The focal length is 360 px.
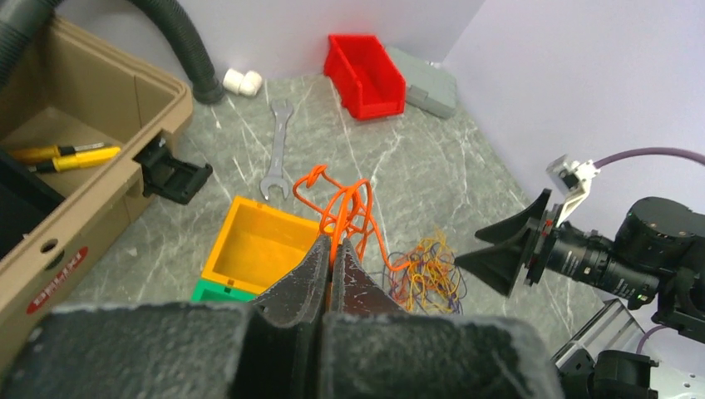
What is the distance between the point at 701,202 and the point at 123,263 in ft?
2.997

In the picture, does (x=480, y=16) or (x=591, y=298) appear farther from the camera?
(x=480, y=16)

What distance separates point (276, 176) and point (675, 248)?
20.40 inches

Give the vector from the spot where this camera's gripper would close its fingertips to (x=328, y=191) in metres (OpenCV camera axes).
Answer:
(-0.034, -0.035, 0.485)

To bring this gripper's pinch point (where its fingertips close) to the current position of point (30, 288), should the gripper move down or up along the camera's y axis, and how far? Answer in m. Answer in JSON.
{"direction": "down", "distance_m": 0.051}

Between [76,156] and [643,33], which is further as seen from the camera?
[643,33]

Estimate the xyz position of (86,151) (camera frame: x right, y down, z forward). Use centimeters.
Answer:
(-36.9, -7.0, 49.4)

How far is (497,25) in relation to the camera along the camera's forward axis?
32.40 inches

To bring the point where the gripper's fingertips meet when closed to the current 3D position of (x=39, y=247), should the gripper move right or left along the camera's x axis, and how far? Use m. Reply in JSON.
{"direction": "left", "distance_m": 0.247}

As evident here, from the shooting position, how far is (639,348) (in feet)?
2.377

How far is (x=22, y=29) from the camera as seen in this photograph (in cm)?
36.4

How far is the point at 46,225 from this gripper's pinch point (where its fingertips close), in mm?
286

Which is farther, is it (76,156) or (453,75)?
(453,75)

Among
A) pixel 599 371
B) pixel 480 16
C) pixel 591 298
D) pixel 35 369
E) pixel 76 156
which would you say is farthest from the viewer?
pixel 480 16

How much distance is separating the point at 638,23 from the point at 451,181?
1.371 ft

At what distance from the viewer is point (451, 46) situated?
0.936 meters

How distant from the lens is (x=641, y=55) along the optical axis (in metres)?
0.627

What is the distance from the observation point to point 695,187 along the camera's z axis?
613mm

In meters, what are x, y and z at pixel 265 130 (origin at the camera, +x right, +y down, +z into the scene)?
(-0.155, -0.130, 0.649)

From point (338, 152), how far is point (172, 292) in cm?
37.1

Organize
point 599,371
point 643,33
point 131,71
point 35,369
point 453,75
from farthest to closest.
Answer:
point 453,75, point 643,33, point 599,371, point 131,71, point 35,369

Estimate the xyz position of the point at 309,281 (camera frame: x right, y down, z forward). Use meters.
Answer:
(-0.011, 0.021, 0.095)

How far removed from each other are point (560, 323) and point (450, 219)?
11.45 inches

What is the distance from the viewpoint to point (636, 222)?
1.156 ft

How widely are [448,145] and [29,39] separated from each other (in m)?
0.717

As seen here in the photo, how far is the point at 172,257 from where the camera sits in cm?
48.6

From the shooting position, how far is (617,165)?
2.389ft
